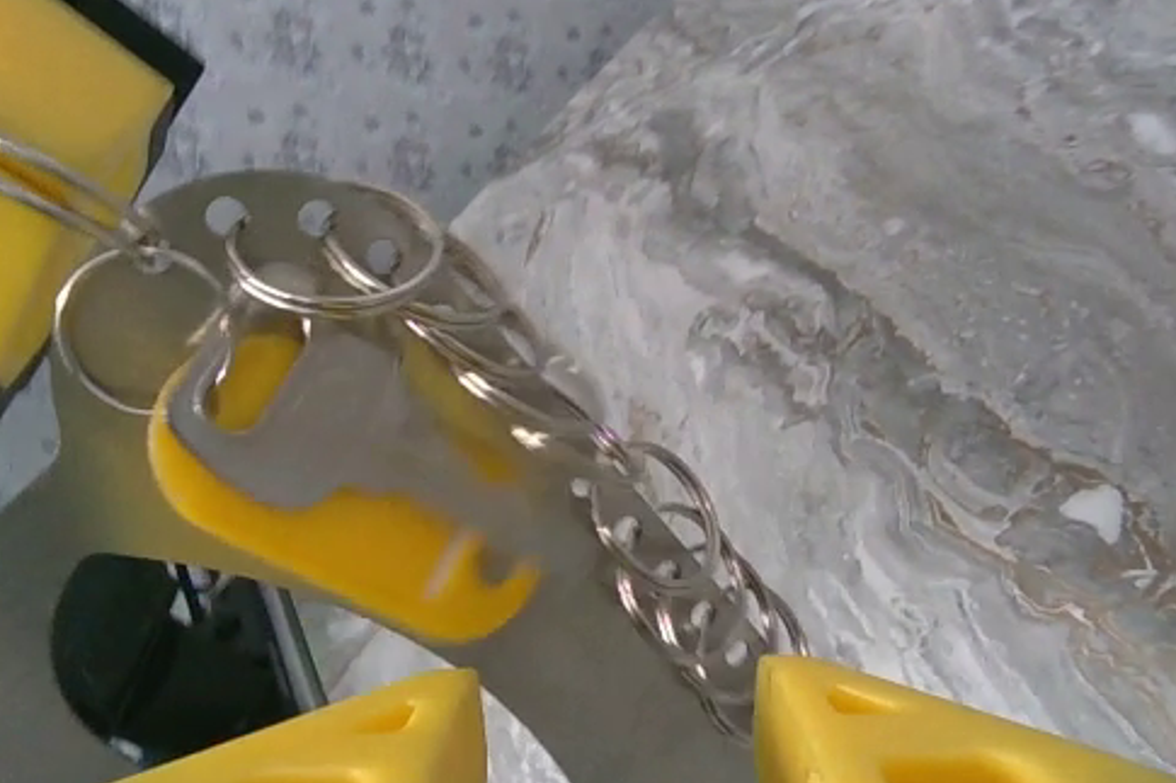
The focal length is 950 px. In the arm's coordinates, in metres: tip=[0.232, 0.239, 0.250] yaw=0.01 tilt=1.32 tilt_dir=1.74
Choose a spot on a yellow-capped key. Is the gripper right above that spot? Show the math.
Yellow-capped key: at (326, 469)
Spot straight below the gripper: below the image
Gap right in the image ≈ -0.026 m
Gap up in the image ≈ 0.027 m
Image right, in the arm's axes = (cos(yaw), sin(yaw)) = (cos(0.01), sin(0.01)) = (1.000, 0.010)
Image up, in the arm's axes = (-sin(yaw), cos(yaw)) = (-0.010, 1.000)
Move = gap right * image right + gap up * image up = -0.026 * (1.000, 0.010) + 0.027 * (-0.010, 1.000) = (-0.026, 0.027) m
New position = tip + move = (0.232, 0.239) + (-0.026, 0.027) = (0.206, 0.266) m
Distance to move = sqrt((-0.026)^2 + 0.027^2) = 0.037 m
Lined up (within 0.02 m)? 0.037 >= 0.02, so no
